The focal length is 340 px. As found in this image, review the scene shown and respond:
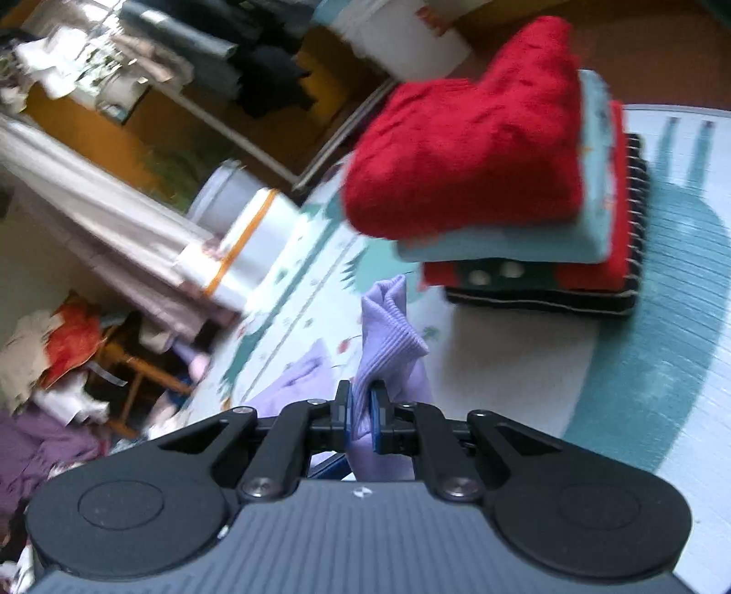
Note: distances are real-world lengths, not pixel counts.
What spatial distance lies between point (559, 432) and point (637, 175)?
8.07 inches

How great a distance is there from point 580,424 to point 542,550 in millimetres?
175

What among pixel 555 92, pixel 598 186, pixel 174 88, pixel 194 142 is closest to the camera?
pixel 555 92

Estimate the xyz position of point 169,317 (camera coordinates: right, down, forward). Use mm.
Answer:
(-675, 27, 1075)

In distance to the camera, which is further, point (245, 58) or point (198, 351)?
point (198, 351)

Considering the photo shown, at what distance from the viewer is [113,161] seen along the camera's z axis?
3.599 feet

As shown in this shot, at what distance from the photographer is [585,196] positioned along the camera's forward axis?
0.142 metres

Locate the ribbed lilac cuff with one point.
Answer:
(389, 329)

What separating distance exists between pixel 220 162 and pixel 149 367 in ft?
2.815

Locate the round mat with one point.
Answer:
(662, 365)

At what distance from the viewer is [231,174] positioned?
1120 mm

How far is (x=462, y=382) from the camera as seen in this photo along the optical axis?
269mm

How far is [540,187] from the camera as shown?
144mm

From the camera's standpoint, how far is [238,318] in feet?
3.628

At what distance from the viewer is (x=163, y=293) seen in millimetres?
1067

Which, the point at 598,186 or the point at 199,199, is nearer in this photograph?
the point at 598,186

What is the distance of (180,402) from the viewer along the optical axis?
121.5 centimetres

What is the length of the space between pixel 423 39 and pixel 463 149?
3.032ft

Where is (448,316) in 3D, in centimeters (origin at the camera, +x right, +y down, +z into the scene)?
(8.6, 0.7, 32.3)
